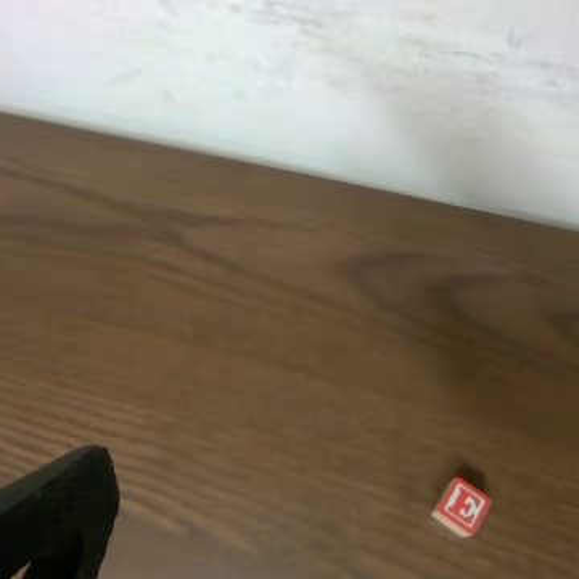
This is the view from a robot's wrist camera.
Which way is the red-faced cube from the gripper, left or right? right
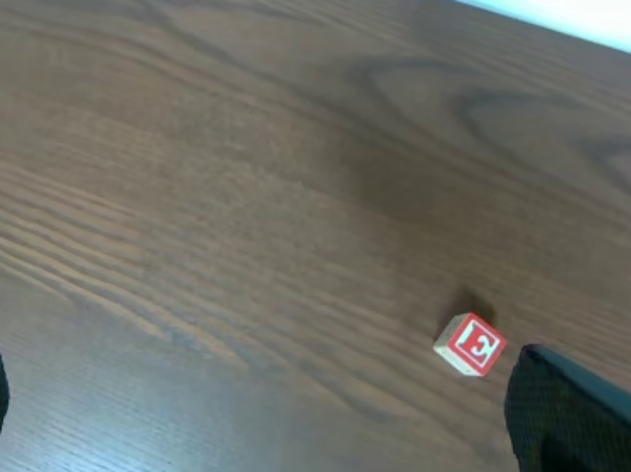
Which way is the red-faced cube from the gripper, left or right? right
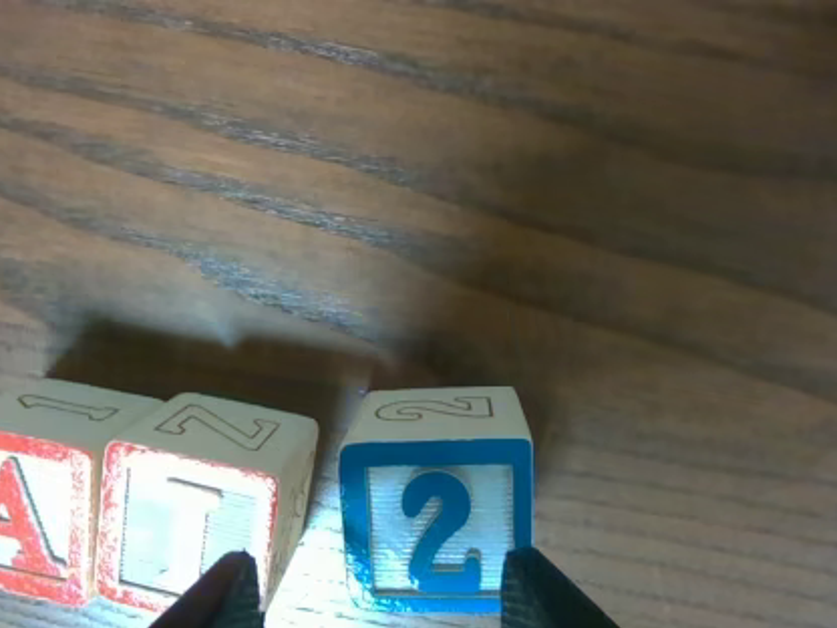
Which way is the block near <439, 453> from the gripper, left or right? right
